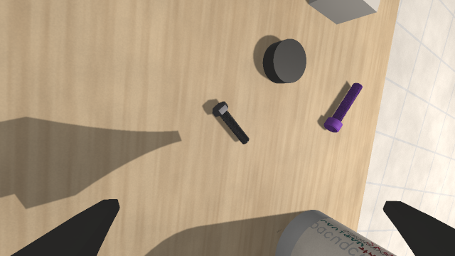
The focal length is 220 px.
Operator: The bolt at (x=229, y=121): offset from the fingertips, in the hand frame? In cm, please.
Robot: 0.8 cm to the left / 0.8 cm up / 5.9 cm forward
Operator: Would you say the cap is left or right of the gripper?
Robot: right
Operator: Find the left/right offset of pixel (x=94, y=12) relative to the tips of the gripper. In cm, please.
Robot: 7.1 cm to the left
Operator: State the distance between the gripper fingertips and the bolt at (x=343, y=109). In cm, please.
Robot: 13.2 cm
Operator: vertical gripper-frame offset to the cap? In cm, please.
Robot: 4.0 cm up
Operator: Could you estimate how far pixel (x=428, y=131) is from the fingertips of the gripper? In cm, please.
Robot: 30.2 cm
